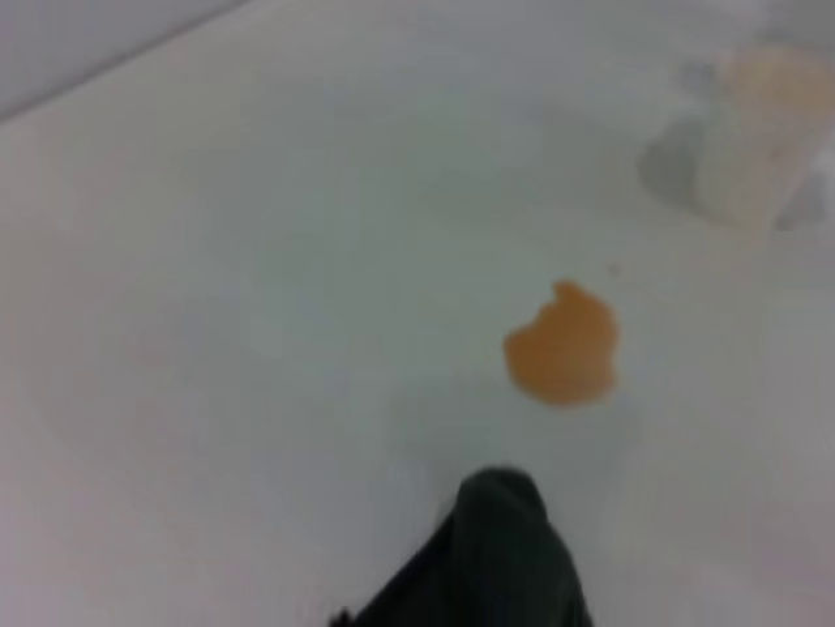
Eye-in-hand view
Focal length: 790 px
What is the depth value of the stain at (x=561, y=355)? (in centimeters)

The stain at (x=561, y=355) sits about 37.0 centimeters away.

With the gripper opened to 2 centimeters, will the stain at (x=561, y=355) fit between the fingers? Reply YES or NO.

NO

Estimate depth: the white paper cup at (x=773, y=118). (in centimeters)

39.3 centimeters from the camera.

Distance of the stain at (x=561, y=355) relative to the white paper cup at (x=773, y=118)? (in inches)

About 6.3 inches apart.

